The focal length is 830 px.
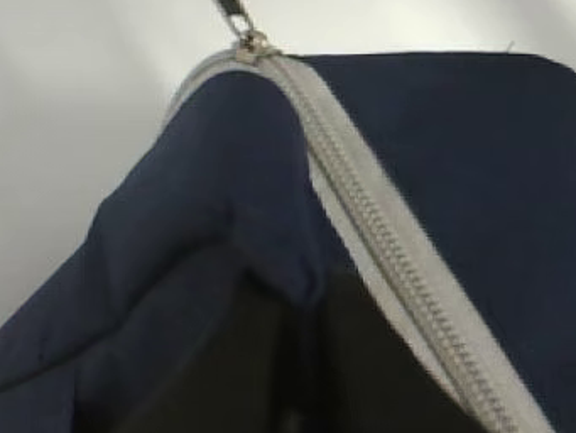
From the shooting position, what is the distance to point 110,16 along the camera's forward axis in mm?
354

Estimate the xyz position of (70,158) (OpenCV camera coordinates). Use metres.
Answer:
(-0.086, -0.023, 0.329)

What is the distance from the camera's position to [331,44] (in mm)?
393

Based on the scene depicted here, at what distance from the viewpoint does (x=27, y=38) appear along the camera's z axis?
13.26 inches

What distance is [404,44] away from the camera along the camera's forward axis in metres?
0.410

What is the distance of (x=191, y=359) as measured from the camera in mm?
92

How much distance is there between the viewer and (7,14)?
1.104ft

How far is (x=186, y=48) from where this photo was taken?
364mm

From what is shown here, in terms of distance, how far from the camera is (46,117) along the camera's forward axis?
0.331 meters

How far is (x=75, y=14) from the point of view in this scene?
34.8cm

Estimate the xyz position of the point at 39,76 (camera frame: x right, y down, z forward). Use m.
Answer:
(-0.101, -0.057, 0.334)

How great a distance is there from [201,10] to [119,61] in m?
0.048

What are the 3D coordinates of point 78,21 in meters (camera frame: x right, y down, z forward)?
(-0.089, -0.083, 0.348)
